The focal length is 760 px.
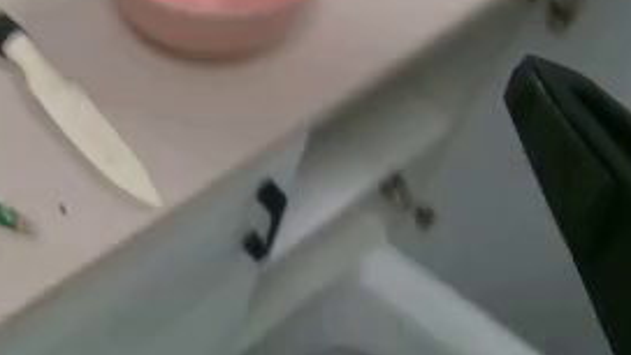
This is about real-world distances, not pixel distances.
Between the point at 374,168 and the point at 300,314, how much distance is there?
1.283ft

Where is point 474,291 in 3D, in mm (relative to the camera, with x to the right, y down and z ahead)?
(226, 166, 1190)

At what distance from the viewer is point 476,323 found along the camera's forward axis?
52.23 inches

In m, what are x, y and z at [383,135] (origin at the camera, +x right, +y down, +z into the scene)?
(0.079, -0.053, 0.962)

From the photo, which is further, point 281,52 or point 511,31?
point 511,31

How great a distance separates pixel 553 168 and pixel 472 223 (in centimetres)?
99.6

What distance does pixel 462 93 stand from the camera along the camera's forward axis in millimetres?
970

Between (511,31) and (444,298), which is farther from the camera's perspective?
(444,298)

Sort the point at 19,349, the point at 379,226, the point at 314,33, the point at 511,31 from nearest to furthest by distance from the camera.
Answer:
the point at 19,349 < the point at 314,33 < the point at 511,31 < the point at 379,226

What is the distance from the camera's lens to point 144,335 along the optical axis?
0.614m

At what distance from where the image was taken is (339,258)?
3.812ft

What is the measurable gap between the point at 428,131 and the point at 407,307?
0.417 metres

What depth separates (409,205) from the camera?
1.158 metres

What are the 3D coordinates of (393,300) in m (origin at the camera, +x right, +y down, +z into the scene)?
(0.120, 0.200, 1.301)

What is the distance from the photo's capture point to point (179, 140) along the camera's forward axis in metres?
0.458

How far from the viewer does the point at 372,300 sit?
129.0cm

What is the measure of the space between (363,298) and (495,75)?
501 millimetres

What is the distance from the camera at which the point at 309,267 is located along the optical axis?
1.139 meters

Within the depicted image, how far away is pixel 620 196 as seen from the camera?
0.358 ft

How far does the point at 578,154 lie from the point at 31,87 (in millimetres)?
395

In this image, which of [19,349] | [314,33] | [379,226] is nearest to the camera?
[19,349]

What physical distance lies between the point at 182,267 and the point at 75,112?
0.163 meters

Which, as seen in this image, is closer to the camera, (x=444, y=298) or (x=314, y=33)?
(x=314, y=33)
